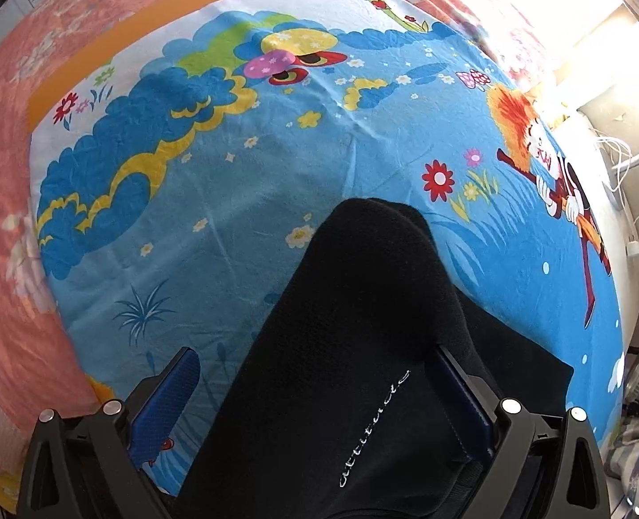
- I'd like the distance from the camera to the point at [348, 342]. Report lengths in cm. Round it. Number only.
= 10
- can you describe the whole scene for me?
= a black piece of cloth with a line of light stitching lies bunched up on a blue fabric printed with flowers and a cartoon character with orange hair. pink floral fabric shows around the left side, and a white cable is off to the right. two dark gripper fingers reach in from the bottom, on either side of the black cloth.
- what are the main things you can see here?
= black cloth, cartoon-print fabric, pink floral fabric, white cable, gripper fingers
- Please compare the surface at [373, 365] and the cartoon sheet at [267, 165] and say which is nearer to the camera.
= surface at [373, 365]
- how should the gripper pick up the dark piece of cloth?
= pinch a raised fold and lift gently
